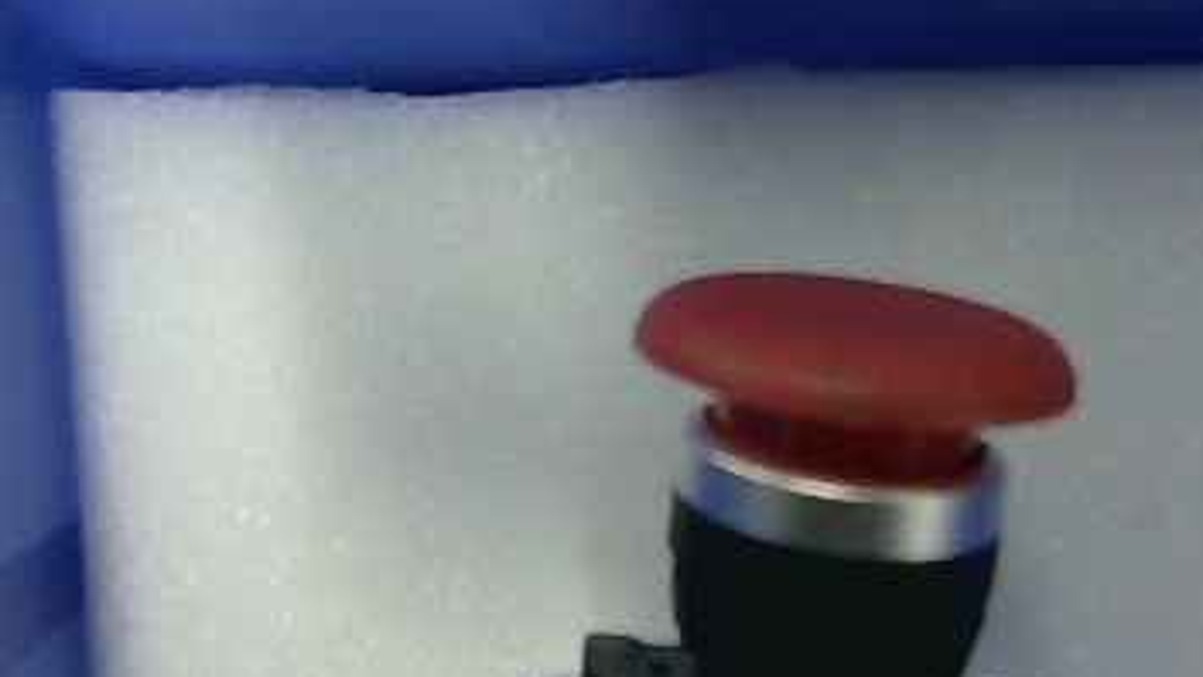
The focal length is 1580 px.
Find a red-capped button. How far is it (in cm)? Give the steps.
Location: (866, 381)
Edges: (638, 342), (1060, 412)
Apparent size = √((1060 - 638)² + (412 - 342)²) = 428 px
Real size ≈ 3.7 cm
Distance from the camera = focal length · real size / apparent size = 1580 · 3.7 / 428 = 13.7 cm
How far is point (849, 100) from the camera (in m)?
0.19
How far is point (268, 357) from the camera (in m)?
0.19
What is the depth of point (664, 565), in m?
0.19
